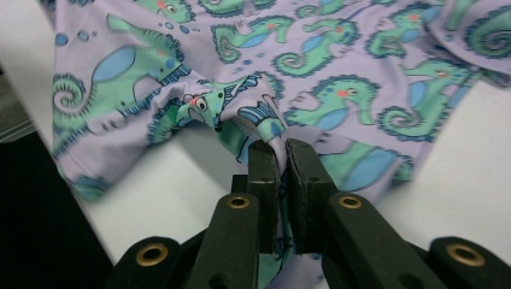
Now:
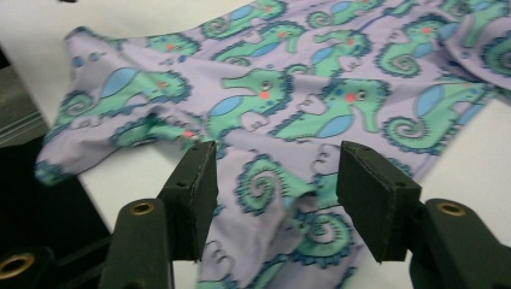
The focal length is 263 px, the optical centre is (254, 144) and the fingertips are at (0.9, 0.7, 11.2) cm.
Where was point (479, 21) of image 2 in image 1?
[461, 2]
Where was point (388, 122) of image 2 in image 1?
[383, 113]
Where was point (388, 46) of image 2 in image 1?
[376, 33]
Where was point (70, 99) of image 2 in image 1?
[55, 87]
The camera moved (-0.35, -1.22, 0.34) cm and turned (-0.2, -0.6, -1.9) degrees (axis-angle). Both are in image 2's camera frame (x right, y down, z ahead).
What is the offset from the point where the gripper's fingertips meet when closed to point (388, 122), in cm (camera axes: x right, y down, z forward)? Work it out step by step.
Match in image 1: (383, 113)
Lens distortion: small
With the camera's turn undone = (383, 113) rotated by (0.2, 0.6, 1.9) degrees = (387, 116)
Disparity in y = 116 - 122 = -6 px, too small to triangulate
Estimated depth ~ 21.0 cm
Right of the camera = (x - centre x) * depth / focal length = (388 - 254) * 21.0 / 263 = 10.7 cm
Down from the camera = (y - centre y) * depth / focal length = (122 - 144) * 21.0 / 263 = -1.8 cm
From the fingertips = (right, down, depth) - fingertips = (10.7, -1.8, 21.0) - (0.9, 0.7, 11.2) = (9.8, -2.5, 9.8) cm
Between the fingers? no
